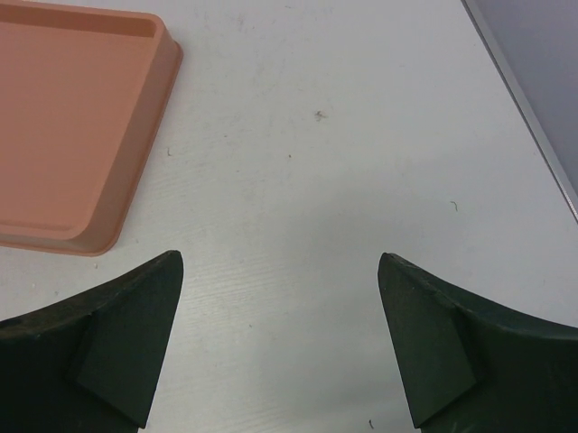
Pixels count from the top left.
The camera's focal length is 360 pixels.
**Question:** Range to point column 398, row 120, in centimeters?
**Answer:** 32.6 centimeters

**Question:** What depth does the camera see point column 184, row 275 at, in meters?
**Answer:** 0.283 meters

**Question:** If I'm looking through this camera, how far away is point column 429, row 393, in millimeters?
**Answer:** 98 millimeters

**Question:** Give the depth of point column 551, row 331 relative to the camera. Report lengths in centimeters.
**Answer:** 6.6 centimeters

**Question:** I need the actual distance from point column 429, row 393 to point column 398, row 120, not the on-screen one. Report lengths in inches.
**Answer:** 10.8 inches

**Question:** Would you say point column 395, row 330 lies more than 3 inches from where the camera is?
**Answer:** yes

